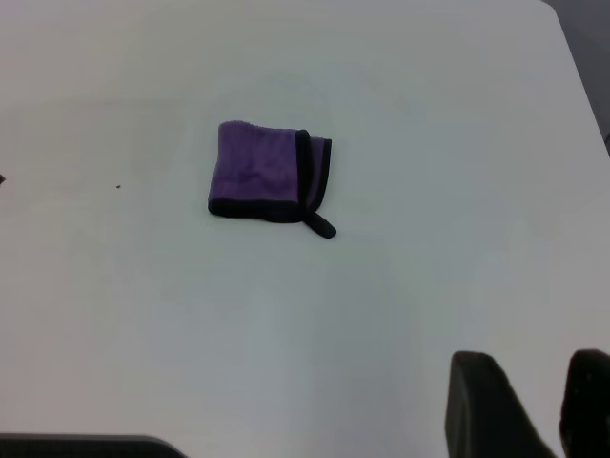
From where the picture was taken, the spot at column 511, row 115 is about sixty-five centimetres away.
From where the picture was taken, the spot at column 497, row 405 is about ten centimetres away.
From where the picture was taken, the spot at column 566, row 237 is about fifty-seven centimetres away.
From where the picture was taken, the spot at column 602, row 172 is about sixty-one centimetres away.
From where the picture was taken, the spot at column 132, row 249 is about fifty-five centimetres away.
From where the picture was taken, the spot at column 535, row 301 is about fifty-three centimetres away.
